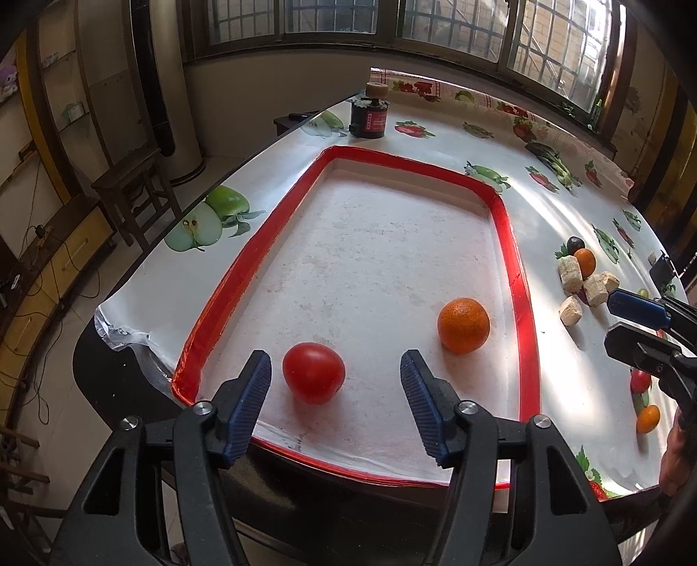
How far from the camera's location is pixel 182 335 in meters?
0.166

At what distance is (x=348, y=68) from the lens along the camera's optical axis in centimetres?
108.4

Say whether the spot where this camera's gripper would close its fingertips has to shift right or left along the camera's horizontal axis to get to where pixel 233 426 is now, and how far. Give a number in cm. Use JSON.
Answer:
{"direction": "left", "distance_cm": 3.1}

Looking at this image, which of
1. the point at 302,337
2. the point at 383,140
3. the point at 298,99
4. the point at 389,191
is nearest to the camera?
the point at 302,337

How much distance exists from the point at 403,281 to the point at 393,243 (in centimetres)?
4.2

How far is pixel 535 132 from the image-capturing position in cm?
47.1

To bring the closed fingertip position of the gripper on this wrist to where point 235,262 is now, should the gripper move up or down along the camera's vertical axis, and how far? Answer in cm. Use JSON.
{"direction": "up", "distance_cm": 5.0}

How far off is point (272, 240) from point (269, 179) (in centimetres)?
11.6

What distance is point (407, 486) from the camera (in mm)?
106

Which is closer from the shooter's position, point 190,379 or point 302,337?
point 190,379

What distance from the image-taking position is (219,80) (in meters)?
1.275

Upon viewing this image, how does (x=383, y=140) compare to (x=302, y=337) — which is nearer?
(x=302, y=337)

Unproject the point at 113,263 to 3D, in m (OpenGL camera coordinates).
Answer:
(-1.293, 0.132, -1.167)

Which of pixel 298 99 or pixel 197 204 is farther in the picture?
pixel 298 99

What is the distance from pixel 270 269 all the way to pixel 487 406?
0.612ft

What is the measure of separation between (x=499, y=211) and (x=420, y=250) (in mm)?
117

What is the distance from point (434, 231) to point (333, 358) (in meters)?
0.169

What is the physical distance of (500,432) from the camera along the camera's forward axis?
6.4 cm

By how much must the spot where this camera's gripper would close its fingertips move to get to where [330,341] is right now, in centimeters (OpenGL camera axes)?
(-0.2, -0.1, -3.9)

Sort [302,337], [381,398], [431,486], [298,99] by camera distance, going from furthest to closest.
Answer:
1. [298,99]
2. [302,337]
3. [381,398]
4. [431,486]

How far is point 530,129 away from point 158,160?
63.89 inches

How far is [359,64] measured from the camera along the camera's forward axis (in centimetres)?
104.7

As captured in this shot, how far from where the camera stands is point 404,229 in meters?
0.241

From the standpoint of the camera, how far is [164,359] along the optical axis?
15.1 cm

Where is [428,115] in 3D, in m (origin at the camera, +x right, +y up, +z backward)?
(0.214, 0.390, -0.496)

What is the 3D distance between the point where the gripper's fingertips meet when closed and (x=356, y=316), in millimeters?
56

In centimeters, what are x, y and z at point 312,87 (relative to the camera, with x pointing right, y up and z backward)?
(-13.0, 113.7, -122.8)
